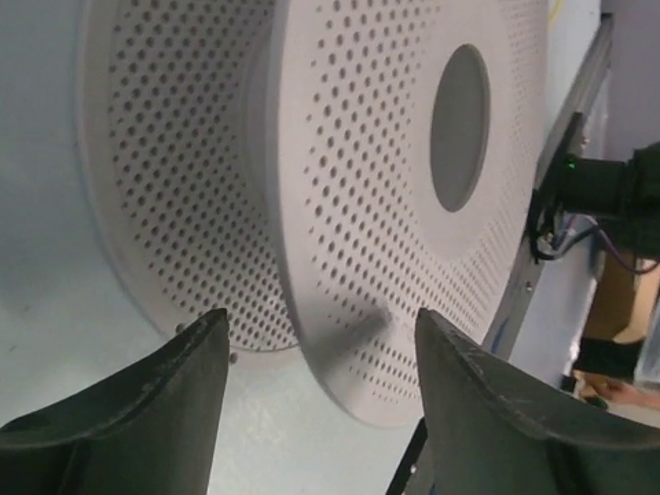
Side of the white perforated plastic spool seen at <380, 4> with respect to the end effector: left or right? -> Right.
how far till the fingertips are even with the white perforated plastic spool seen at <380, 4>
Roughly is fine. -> 4 cm.
